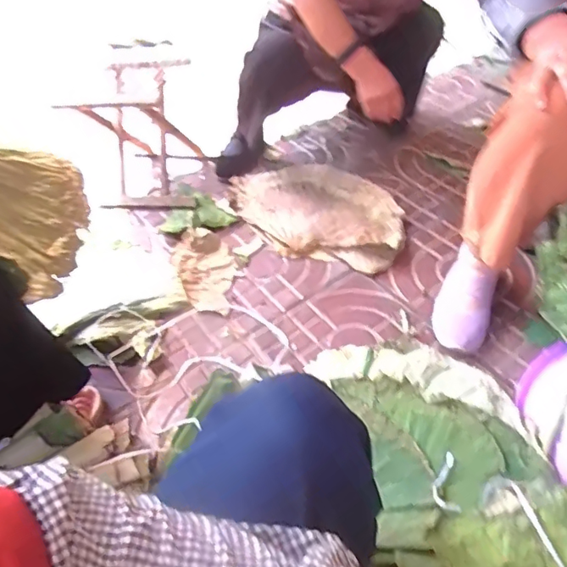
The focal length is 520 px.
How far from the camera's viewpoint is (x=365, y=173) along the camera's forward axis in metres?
1.45

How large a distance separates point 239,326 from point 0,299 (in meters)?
0.51

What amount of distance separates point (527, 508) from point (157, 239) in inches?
40.15

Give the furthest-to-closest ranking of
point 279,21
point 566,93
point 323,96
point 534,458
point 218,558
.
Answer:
1. point 323,96
2. point 279,21
3. point 534,458
4. point 566,93
5. point 218,558

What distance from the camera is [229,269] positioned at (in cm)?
118.4

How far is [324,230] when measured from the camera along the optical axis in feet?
3.94

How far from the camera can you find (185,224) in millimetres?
1310

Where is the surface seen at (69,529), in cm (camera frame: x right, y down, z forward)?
(-11.8, 13.5, 28.4)

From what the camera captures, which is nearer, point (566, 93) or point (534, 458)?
point (566, 93)

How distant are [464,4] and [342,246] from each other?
43.86 inches

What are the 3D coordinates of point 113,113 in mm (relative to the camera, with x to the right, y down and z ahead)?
(-432, -432, 1324)

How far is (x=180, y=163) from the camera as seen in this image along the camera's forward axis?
5.054 ft

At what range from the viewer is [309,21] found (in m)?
1.20

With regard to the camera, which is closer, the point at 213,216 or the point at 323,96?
the point at 213,216

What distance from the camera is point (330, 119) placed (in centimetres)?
160.0

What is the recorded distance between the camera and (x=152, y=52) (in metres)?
2.13

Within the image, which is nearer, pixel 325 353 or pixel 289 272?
pixel 325 353

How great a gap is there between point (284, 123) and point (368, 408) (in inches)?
38.82

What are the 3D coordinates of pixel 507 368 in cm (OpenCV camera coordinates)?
(42.2, 16.0, 96.4)

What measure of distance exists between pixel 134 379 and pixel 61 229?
0.32 m

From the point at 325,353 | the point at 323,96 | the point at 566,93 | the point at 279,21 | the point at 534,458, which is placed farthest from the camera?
the point at 323,96

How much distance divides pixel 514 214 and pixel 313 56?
2.681 feet

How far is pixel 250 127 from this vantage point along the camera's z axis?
132.7 centimetres
